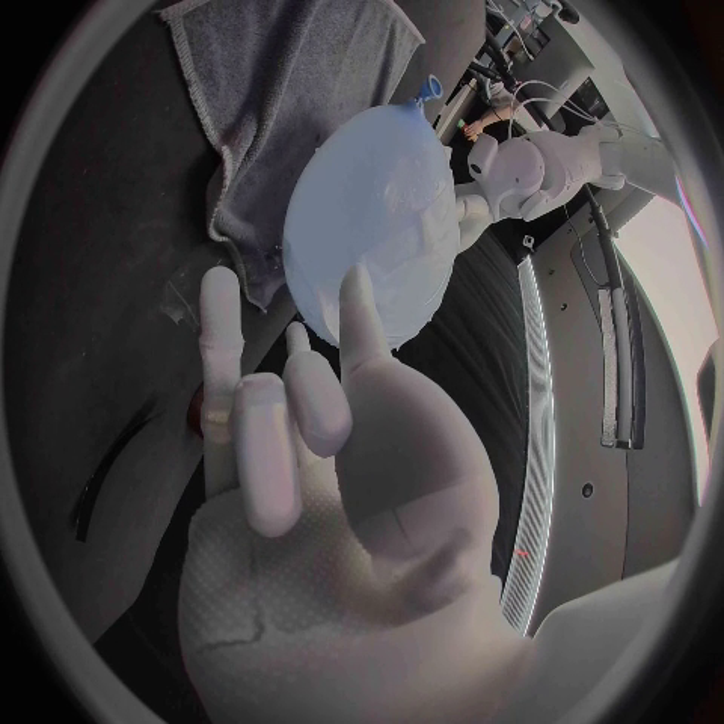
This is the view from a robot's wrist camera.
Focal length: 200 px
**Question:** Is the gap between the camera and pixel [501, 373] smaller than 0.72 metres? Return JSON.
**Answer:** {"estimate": false}

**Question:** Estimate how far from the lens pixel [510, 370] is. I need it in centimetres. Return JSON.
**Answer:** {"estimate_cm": 119.9}

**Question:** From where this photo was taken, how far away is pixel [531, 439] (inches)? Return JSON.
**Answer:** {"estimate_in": 40.7}

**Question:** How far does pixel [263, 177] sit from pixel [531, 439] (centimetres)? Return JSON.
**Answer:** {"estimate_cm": 165.0}

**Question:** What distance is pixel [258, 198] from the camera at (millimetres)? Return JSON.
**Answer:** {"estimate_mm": 131}

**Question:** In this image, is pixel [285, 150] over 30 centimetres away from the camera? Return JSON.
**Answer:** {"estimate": false}

